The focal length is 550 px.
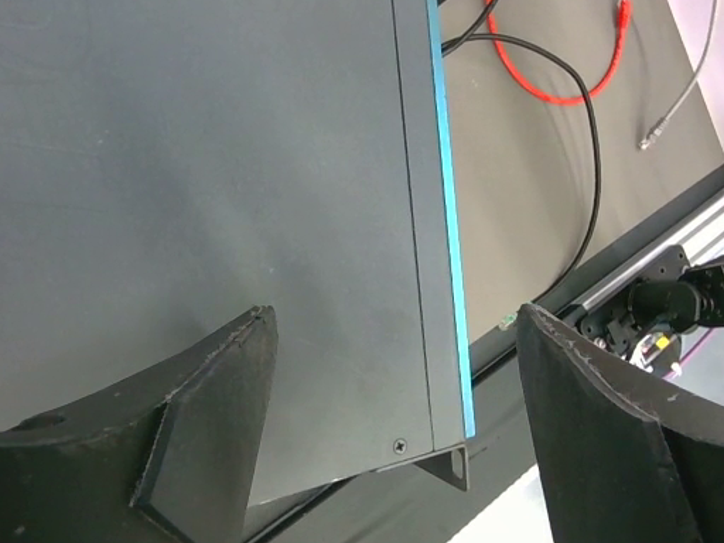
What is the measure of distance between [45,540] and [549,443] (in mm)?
94

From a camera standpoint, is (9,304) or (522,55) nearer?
(9,304)

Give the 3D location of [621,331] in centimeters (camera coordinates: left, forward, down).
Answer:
(-30.6, 63.6, 7.1)

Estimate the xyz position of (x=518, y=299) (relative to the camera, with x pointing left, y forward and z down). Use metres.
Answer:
(-0.170, 0.595, 0.030)

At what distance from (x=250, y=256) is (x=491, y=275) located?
1.438 feet

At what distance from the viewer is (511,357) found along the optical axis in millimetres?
599

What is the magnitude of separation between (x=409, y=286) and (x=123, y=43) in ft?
0.401

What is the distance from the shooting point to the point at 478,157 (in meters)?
0.577

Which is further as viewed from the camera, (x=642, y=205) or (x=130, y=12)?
(x=642, y=205)

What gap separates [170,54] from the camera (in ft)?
0.559

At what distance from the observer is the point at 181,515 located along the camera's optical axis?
89 millimetres

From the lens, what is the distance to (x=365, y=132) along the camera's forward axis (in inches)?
7.82

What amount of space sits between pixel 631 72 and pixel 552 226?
9.41 inches

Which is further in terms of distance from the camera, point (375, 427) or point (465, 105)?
point (465, 105)

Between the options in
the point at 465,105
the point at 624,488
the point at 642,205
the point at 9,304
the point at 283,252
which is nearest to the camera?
the point at 624,488

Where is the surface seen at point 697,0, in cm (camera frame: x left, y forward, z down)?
(-44.3, 68.4, -35.7)

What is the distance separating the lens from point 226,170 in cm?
17.8

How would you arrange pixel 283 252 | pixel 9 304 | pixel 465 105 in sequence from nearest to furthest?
pixel 9 304
pixel 283 252
pixel 465 105

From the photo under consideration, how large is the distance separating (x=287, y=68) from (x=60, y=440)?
0.151 metres

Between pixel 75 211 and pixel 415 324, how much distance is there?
0.385 feet

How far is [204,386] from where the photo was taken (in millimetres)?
97

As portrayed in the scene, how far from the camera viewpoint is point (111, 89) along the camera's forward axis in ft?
0.537

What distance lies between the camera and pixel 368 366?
198mm
